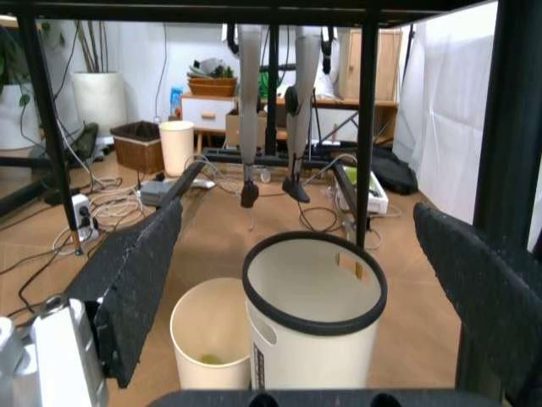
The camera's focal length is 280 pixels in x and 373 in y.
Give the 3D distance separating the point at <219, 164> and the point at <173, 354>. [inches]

57.9 inches.

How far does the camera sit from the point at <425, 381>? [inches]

30.5 inches.

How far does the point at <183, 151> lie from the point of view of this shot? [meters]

1.914 meters.

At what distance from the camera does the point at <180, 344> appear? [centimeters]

62.0 centimeters.

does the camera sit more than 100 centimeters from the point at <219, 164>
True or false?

True.

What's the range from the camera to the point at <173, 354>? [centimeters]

84.7 centimeters.

